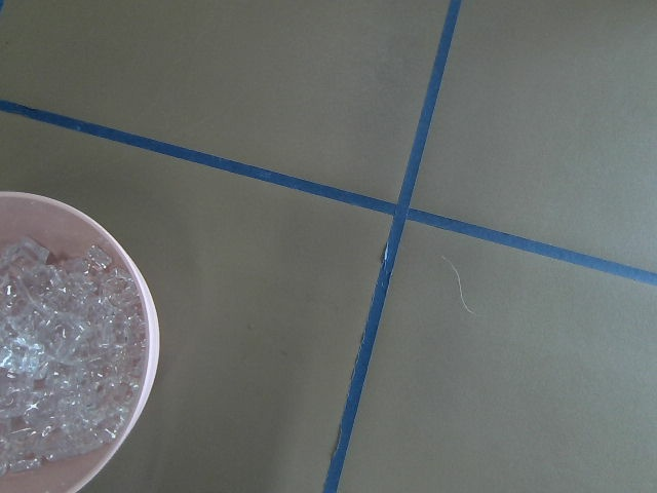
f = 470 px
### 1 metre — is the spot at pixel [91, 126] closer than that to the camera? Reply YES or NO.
YES

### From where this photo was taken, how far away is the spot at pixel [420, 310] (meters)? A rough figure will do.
0.39 metres

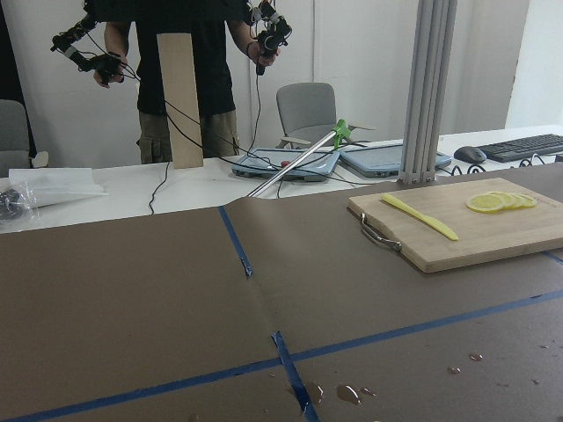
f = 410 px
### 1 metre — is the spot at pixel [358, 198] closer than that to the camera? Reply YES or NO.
YES

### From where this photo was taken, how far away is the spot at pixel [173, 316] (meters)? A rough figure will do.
0.45 metres

